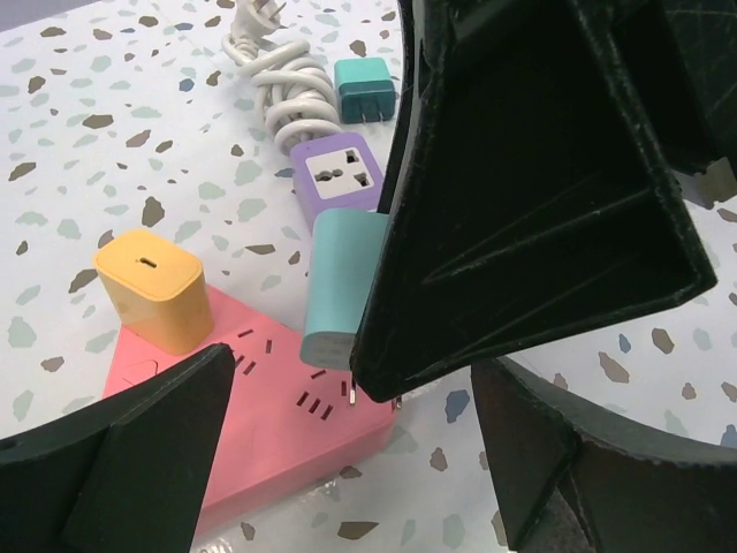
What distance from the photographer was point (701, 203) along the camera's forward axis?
9.0cm

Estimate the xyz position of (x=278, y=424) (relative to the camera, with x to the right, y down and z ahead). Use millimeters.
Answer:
(-42, 61, 191)

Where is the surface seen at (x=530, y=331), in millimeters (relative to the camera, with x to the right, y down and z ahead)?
(34, 11, 99)

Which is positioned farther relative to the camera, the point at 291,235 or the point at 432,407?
the point at 291,235

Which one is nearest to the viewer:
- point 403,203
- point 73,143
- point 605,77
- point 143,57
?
point 605,77

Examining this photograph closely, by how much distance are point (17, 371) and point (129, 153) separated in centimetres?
16.0

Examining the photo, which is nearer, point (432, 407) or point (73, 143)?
point (432, 407)

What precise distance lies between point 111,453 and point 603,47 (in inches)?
4.06

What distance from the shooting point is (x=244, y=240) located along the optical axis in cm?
28.3

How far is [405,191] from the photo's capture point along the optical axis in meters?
0.087

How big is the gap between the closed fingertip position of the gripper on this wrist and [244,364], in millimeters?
77

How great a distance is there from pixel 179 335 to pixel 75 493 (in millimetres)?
133

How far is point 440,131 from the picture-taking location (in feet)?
0.263

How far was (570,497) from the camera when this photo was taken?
0.076 metres

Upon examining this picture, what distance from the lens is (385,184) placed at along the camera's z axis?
152mm

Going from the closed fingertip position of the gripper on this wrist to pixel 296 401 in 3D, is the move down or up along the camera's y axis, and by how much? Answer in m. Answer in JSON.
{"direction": "down", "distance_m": 0.029}

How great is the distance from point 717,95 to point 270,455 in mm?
180

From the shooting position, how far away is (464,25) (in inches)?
2.66

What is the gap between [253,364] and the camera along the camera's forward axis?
205mm

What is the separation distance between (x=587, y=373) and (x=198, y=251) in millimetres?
240

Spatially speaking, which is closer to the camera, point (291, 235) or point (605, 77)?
point (605, 77)

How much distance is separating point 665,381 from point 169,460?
25.8 cm

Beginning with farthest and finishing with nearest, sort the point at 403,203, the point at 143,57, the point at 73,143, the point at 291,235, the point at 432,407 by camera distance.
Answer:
1. the point at 143,57
2. the point at 73,143
3. the point at 291,235
4. the point at 432,407
5. the point at 403,203

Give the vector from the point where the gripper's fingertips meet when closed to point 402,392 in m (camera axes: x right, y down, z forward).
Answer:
(0.015, 0.004, -0.035)

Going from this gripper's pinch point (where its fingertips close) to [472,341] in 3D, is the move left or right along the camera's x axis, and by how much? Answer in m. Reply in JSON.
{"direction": "right", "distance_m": 0.031}

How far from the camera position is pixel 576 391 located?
0.244 metres

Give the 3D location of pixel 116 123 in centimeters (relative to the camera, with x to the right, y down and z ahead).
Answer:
(-19.2, -11.6, 32.9)
